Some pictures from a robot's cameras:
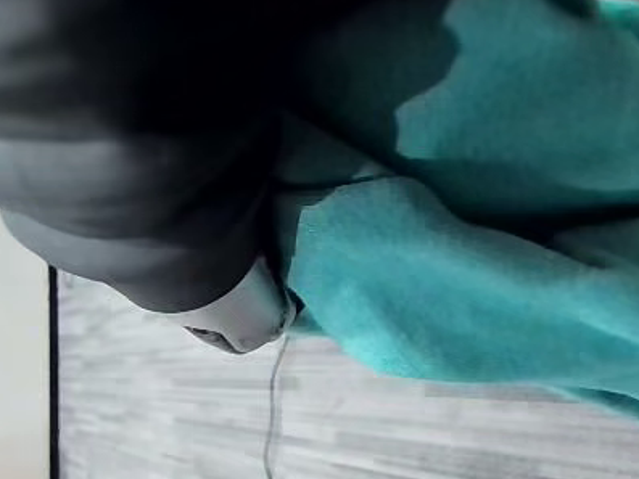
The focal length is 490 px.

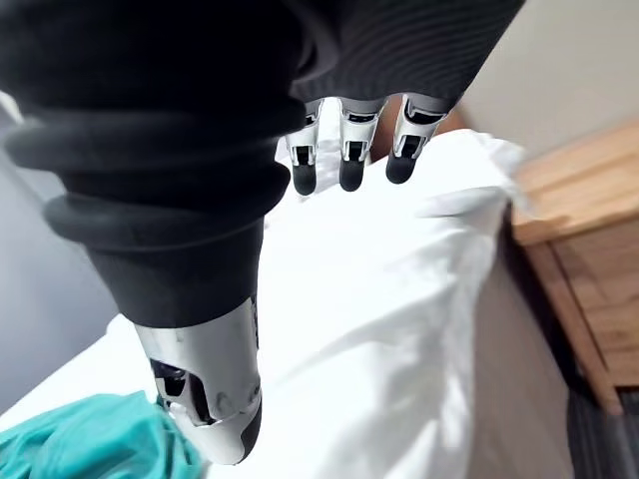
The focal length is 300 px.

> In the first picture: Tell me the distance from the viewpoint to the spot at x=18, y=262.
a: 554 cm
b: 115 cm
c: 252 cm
c
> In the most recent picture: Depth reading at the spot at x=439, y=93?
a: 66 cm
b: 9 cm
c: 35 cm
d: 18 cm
b
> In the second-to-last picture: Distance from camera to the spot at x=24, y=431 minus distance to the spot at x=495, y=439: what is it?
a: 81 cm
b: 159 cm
b
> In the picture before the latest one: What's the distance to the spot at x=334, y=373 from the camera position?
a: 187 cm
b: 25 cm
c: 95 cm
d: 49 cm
c
